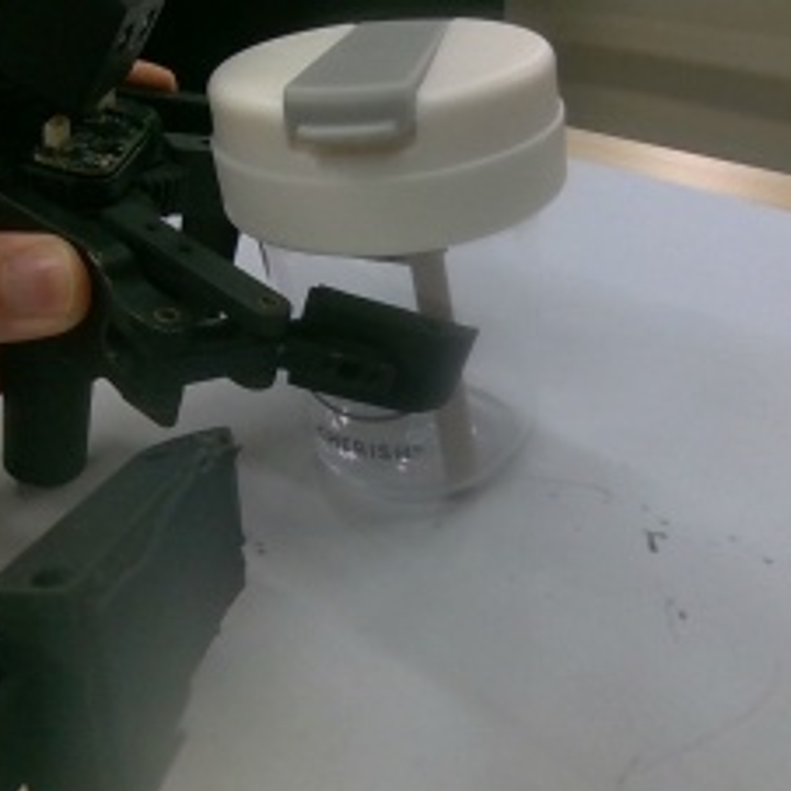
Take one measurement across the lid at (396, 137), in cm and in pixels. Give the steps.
Real size ≈ 7.5 cm
Edges: (215, 157), (562, 119)
Size in pixels = √((562 − 215)² + (157 − 119)²) = 349 px
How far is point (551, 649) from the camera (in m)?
0.182
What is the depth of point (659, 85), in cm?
144.7
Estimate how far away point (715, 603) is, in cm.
19.1
